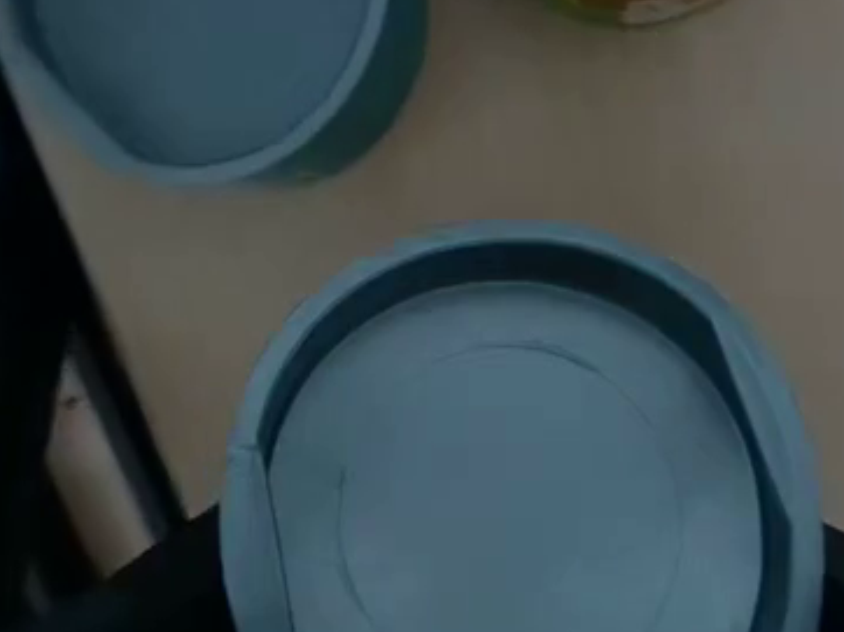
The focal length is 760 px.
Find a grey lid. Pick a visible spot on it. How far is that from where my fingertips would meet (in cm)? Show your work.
Where the fingertips would meet: at (507, 517), depth ≈ 11.0 cm
Grey lid: at (521, 493), depth ≈ 7.4 cm
Ahead = object depth - fingertip depth = 7.4 - 11.0 = -3.6 cm
Right of the fingertips ≈ -0.2 cm
Down from the fingertips ≈ -0.8 cm
Distance = sqrt(ahead^2 + right^2 + down^2) = sqrt((-3.6)^2 + (-0.2)^2 + (-0.8)^2) = 3.7 cm
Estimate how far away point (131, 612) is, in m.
0.064
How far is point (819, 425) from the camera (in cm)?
15.4
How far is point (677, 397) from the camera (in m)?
0.074
